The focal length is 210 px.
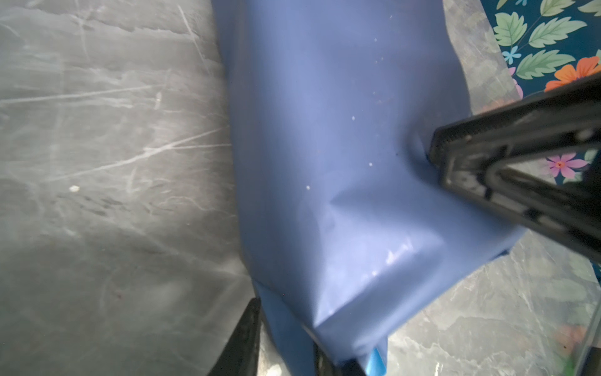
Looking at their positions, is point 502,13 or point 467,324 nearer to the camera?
point 467,324

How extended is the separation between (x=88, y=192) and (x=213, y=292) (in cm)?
7.7

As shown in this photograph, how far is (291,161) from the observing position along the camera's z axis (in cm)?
6.7

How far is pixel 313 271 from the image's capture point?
0.06m

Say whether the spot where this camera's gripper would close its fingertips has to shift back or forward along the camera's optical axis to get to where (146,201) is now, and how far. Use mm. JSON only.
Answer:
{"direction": "forward", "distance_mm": 18}

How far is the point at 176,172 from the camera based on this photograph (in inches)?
4.79

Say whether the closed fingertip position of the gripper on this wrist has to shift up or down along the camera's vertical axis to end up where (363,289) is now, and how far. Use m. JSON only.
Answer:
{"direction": "up", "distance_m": 0.023}

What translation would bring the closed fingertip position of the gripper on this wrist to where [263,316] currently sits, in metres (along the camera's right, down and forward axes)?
(-0.014, 0.017, 0.026)

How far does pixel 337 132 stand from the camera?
74 mm

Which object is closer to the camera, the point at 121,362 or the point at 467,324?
the point at 121,362

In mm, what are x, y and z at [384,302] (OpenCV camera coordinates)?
(30, 33, 65)

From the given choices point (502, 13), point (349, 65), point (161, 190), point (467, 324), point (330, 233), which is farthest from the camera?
point (502, 13)

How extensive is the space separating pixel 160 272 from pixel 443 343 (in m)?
0.23

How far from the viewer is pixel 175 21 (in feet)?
0.47

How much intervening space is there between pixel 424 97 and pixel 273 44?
7.8cm

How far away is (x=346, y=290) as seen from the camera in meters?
0.06

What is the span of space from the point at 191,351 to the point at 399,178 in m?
0.12

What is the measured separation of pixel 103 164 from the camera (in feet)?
0.35

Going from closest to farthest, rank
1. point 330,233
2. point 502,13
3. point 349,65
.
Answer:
point 330,233
point 349,65
point 502,13

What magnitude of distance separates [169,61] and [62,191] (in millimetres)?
90

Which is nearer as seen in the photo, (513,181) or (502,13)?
(513,181)

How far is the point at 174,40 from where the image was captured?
139 millimetres

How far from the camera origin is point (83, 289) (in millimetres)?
94

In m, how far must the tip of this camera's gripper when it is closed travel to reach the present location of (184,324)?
0.06

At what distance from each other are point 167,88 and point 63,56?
49 millimetres

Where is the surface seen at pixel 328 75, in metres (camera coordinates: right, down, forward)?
(0.015, -0.040, 0.079)

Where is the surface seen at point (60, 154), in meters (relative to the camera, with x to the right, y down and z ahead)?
(-0.110, -0.016, 0.101)
